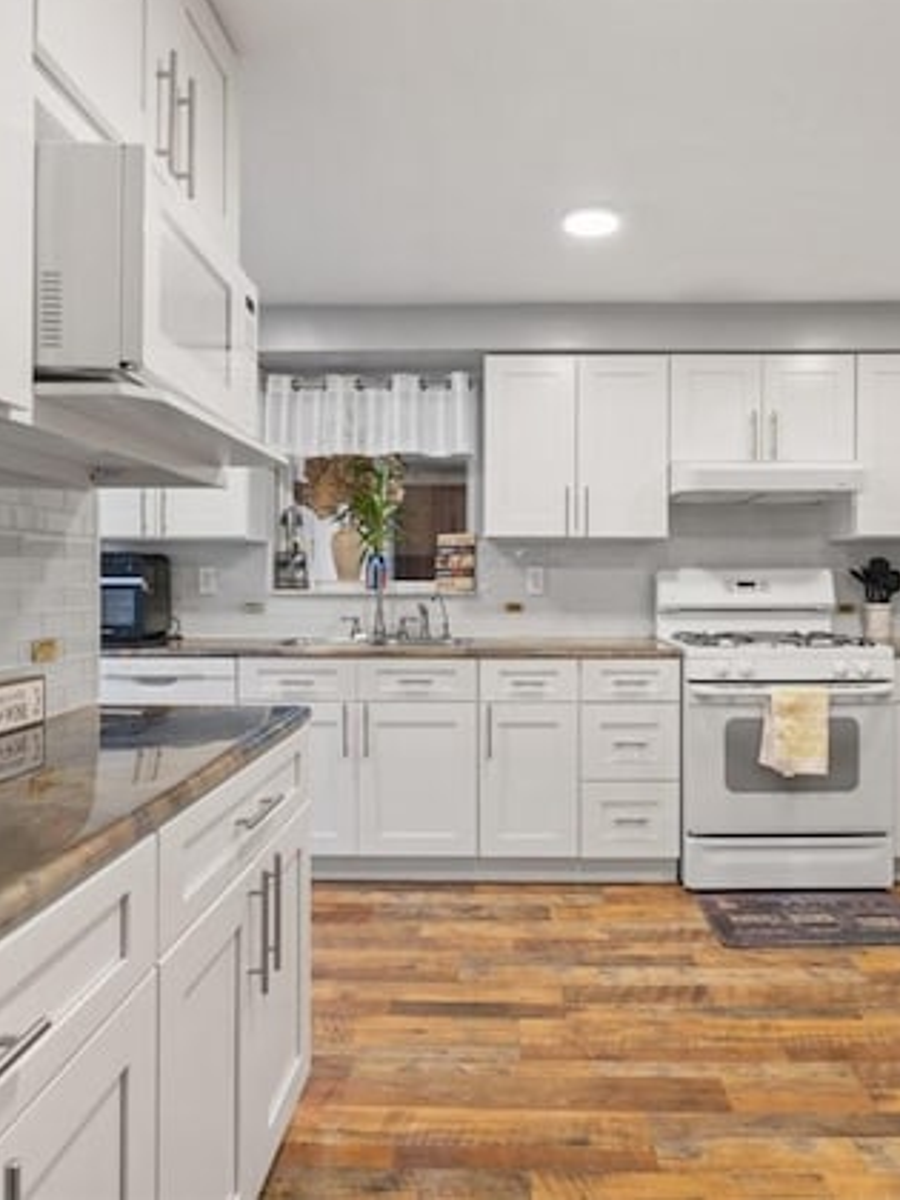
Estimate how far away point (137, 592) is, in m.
3.695
